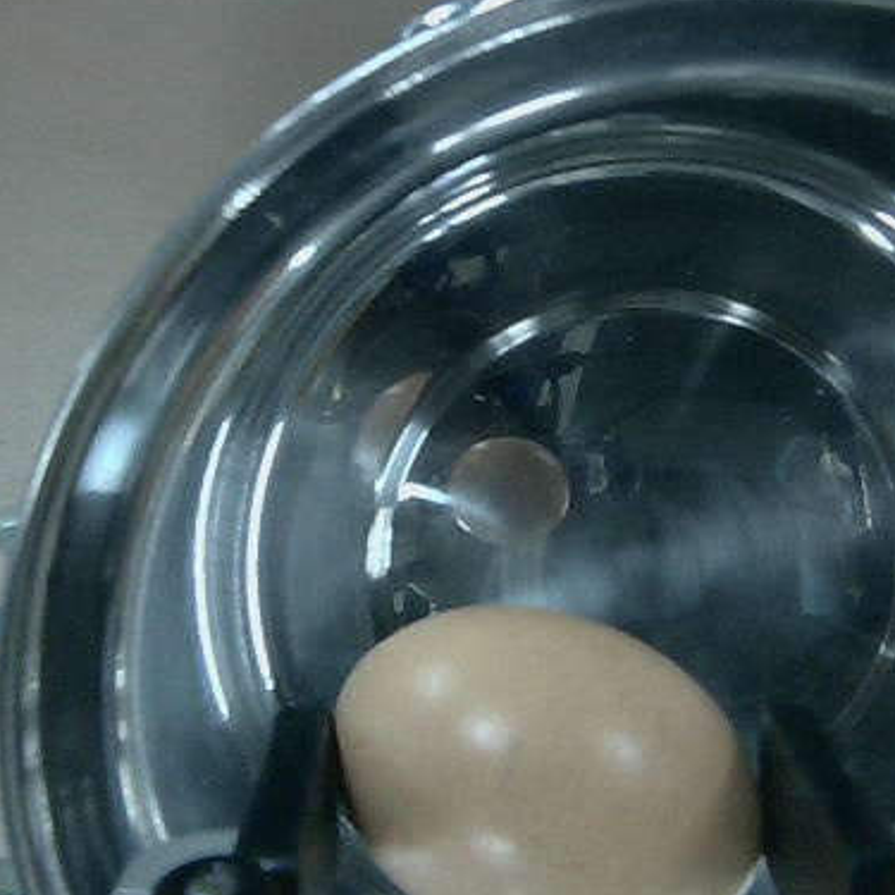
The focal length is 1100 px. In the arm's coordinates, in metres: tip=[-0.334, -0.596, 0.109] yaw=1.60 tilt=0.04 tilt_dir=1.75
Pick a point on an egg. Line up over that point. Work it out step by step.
Egg: at (545, 760)
Going straight down, the gripper lands at: (543, 767)
Gap right in the image: about -0.002 m
Gap up in the image: about 0.011 m
Image right, in the arm's axes = (cos(yaw), sin(yaw)) = (cos(1.60), sin(1.60)) = (-0.029, 1.000)
Image up, in the arm's axes = (-sin(yaw), cos(yaw)) = (-1.000, -0.029)
Move = gap right * image right + gap up * image up = -0.002 * (-0.029, 1.000) + 0.011 * (-1.000, -0.029) = (-0.011, -0.002) m
Target = tip + move = (-0.334, -0.596) + (-0.011, -0.002) = (-0.345, -0.598) m
Length of the move = sqrt((-0.011)^2 + (-0.002)^2) = 0.011 m
Already lined up (within 0.02 m)? 0.011 < 0.02, so yes
